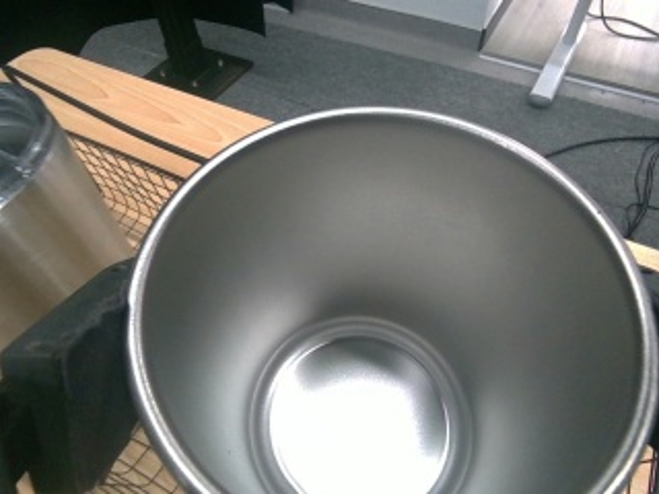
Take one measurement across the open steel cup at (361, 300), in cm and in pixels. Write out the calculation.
Actual size ≈ 7.9 cm
Opposite edges: (130, 300), (647, 300)
Size in the image = 647 − 130 = 517 px
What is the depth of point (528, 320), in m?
0.09
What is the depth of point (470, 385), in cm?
10.0
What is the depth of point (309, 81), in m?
1.55
